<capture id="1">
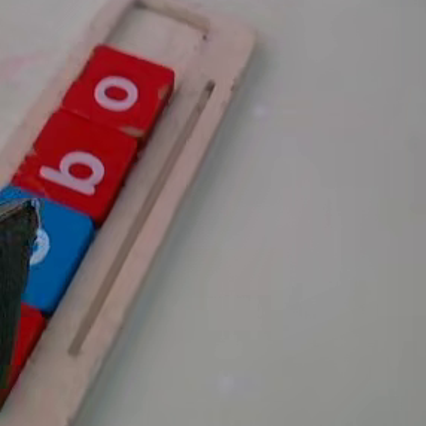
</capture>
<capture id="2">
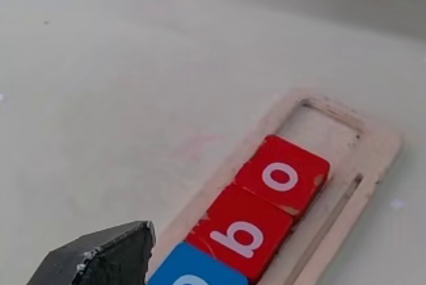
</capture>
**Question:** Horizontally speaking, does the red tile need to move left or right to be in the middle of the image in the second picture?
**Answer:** left

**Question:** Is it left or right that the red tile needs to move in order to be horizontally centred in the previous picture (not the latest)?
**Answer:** right

